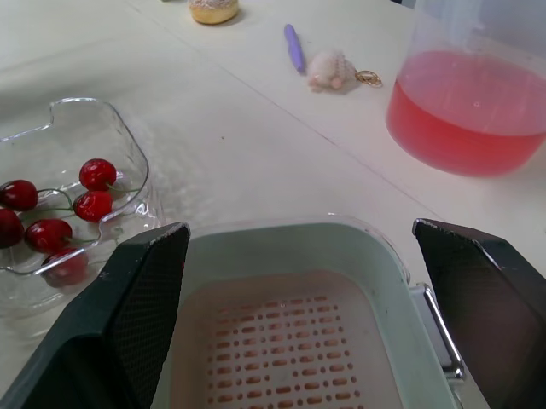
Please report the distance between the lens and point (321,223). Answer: 202 mm
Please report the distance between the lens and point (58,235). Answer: 266 mm
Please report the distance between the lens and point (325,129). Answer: 380 mm
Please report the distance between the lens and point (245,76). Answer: 451 mm
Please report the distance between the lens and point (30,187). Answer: 293 mm
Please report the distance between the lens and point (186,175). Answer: 330 mm
